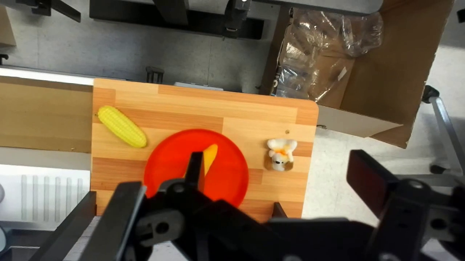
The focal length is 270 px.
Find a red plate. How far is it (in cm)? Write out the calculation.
Pixel: (229, 174)
Opposite edges: (147, 160), (248, 171)
Apparent size = √((248 − 147)² + (171 − 160)²) = 102 px
Physical size ≈ 17.4 cm
Depth = focal length × physical size ÷ apparent size = 270 × 17.4 ÷ 102 = 46.1 cm
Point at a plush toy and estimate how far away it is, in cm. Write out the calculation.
Pixel: (282, 154)
Opposite edges: (282, 138), (282, 171)
Apparent size = 171 − 138 = 33 px
Physical size ≈ 5.7 cm
Depth = focal length × physical size ÷ apparent size = 270 × 5.7 ÷ 33 = 46.6 cm
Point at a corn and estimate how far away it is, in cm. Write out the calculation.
Pixel: (122, 126)
Opposite edges: (100, 108), (144, 146)
Apparent size = √((144 − 100)² + (146 − 108)²) = 58 px
Physical size ≈ 9.2 cm
Depth = focal length × physical size ÷ apparent size = 270 × 9.2 ÷ 58 = 42.8 cm
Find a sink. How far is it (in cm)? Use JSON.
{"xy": [40, 195], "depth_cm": 46.9}
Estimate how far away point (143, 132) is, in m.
0.443
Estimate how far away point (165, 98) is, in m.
0.453
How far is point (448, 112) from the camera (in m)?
1.117
